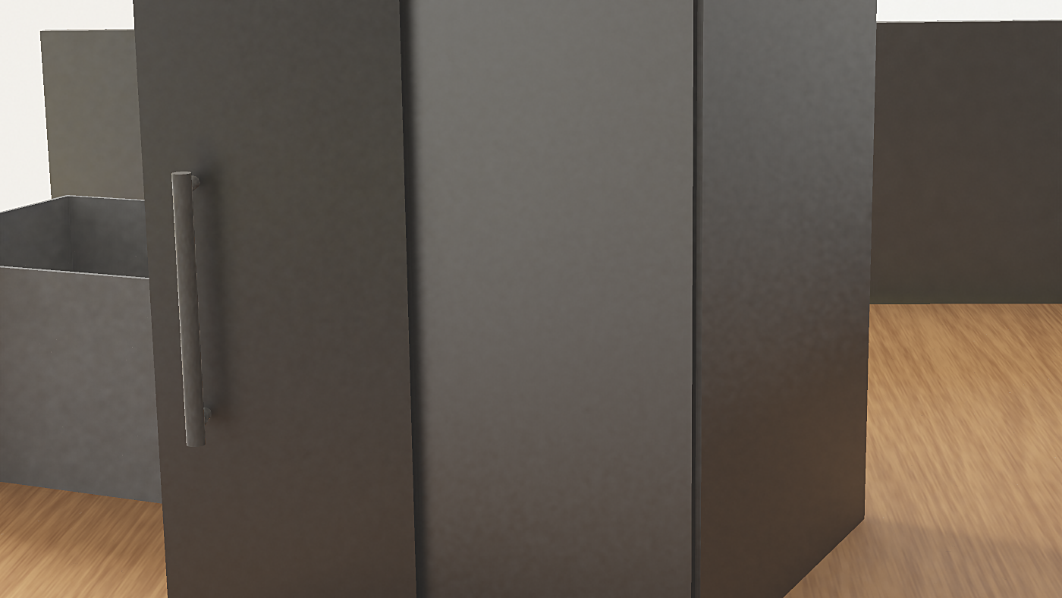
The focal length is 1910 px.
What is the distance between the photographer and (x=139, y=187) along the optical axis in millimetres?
2104

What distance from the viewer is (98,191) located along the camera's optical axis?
82.97 inches

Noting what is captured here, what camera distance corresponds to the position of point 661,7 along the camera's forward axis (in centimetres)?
101.7

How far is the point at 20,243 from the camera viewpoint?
1700mm

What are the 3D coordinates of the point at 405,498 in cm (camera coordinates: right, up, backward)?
(-7.5, -12.0, -114.5)

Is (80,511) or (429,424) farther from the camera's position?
(80,511)

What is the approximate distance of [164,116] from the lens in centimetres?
109.9

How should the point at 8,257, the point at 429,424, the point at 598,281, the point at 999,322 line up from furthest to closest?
the point at 999,322
the point at 8,257
the point at 429,424
the point at 598,281

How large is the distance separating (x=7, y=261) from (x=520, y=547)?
744mm

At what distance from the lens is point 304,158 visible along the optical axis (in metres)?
1.102

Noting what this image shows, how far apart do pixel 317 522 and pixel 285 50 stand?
0.929 feet

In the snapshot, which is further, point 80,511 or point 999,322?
point 999,322

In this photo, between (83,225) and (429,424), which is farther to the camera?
(83,225)

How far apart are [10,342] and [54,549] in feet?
0.643

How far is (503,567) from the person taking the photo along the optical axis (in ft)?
3.720

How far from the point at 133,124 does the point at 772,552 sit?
113.0 centimetres

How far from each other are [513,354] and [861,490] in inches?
14.22

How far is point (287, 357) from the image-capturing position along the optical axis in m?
1.128

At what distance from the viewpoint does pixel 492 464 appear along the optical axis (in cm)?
112.3

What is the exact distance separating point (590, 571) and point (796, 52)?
13.11 inches

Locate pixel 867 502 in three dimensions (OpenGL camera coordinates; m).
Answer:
(0.246, -0.149, -1.397)

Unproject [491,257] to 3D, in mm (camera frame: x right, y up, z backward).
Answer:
(-23, 24, -1096)

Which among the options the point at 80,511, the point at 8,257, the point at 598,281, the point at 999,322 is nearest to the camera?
the point at 598,281
